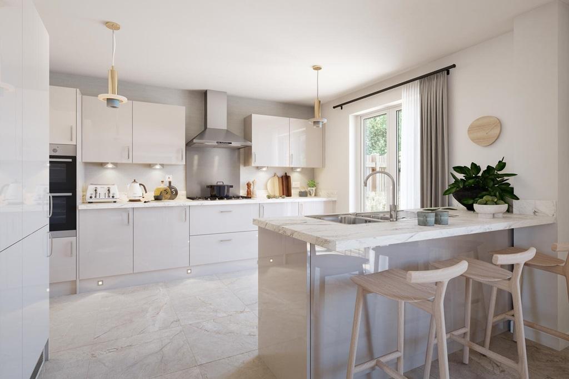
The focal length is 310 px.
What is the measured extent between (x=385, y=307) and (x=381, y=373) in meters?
0.39

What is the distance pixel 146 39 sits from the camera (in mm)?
2787

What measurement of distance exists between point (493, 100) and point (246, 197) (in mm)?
3124

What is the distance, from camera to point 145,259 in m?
3.58

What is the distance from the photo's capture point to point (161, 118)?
390 centimetres

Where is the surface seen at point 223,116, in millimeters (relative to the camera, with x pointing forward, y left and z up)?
(4387, 848, 1015)

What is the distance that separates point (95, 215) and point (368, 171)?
342 centimetres

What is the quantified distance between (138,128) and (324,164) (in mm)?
2759

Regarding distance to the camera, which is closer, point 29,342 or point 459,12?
point 29,342

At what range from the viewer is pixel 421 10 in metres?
2.37

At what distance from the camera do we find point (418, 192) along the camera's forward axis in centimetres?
350

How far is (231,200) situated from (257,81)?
1.55m

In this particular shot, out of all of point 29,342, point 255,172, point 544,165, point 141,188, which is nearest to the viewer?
point 29,342

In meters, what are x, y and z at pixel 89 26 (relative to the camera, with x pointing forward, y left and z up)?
(2.56, 1.59, 1.33)

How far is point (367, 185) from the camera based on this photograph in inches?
172

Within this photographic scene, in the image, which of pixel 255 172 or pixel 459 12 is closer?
pixel 459 12

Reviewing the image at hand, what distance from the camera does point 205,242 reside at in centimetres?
388

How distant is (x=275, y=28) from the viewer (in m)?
2.63

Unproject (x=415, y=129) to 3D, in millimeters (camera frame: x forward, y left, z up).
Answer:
(3480, -1453, 670)

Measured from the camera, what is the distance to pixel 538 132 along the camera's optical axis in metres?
2.32

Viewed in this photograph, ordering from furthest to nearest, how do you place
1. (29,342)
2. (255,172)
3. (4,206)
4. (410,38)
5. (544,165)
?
(255,172) → (410,38) → (544,165) → (29,342) → (4,206)

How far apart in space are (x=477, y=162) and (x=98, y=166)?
4.18 m

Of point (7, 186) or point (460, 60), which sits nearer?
point (7, 186)
